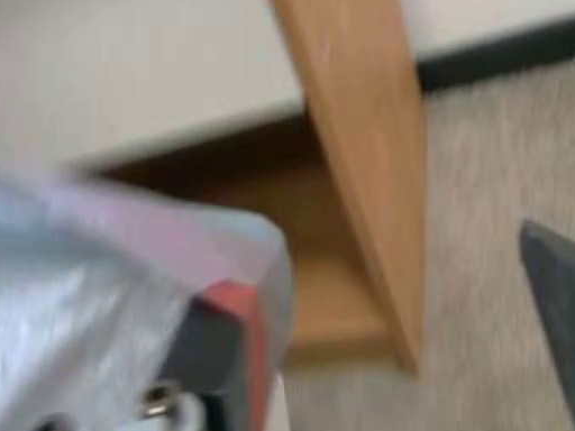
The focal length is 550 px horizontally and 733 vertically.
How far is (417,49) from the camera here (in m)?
0.793

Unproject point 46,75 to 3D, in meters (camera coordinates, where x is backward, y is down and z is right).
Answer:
(-0.451, -0.081, -0.183)

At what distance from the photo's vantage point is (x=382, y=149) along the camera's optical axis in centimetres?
52.3

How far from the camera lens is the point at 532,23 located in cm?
74.3

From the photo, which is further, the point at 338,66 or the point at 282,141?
the point at 282,141

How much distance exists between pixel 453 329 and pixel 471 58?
1.164 ft

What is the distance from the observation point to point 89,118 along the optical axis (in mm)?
471

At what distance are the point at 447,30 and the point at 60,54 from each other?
53.7 cm

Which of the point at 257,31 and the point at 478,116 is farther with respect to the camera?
the point at 478,116

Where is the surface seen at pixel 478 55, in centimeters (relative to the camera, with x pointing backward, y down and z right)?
(-78.4, -18.0, 28.7)

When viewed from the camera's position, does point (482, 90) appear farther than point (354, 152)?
Yes

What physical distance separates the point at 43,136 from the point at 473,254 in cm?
45.5

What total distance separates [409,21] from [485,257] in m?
0.295

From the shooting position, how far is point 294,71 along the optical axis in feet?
1.264

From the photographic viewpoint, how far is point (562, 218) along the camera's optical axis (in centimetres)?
60.9

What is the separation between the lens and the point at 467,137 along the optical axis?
74.5cm

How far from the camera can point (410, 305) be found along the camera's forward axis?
560 mm

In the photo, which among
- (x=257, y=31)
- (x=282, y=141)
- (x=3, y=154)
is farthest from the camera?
(x=282, y=141)

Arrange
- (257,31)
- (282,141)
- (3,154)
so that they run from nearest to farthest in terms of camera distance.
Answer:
(257,31), (3,154), (282,141)

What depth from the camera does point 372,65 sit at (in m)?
0.527

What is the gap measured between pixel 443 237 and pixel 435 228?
0.017 meters

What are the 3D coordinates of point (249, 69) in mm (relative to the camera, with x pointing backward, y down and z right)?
(-410, -81, -26)

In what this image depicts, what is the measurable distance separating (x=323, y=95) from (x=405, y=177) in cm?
24.7
